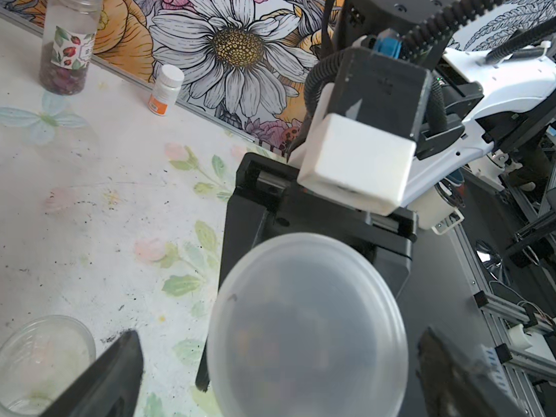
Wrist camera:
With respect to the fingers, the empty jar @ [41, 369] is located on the left.
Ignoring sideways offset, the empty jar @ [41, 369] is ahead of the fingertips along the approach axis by 62 millimeters.
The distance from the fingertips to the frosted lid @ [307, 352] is 7 millimeters.
